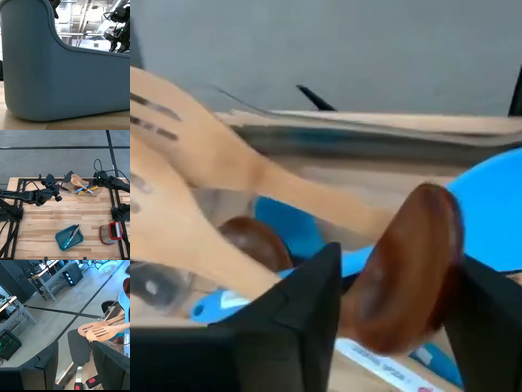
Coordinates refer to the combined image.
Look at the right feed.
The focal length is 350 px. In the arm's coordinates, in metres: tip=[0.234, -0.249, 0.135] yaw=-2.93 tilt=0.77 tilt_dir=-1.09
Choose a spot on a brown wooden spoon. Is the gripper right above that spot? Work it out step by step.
Brown wooden spoon: pixel (410, 271)
Spot straight below the gripper: (389, 257)
Gap right in the image: about 0.008 m
Gap up in the image: about -0.008 m
Image right, in the arm's axes = (cos(yaw), sin(yaw)) = (cos(-2.93), sin(-2.93)) = (-0.978, -0.210)
Image up, in the arm's axes = (-sin(yaw), cos(yaw)) = (0.210, -0.978)
Move = gap right * image right + gap up * image up = 0.008 * (-0.978, -0.210) + (-0.008) * (0.210, -0.978) = (-0.010, 0.006) m
Goal = tip + move = (0.234, -0.249) + (-0.010, 0.006) = (0.224, -0.243) m
Distance to move = sqrt((-0.010)^2 + 0.006^2) = 0.012 m
Lined up (within 0.02 m)? 0.012 < 0.02, so yes
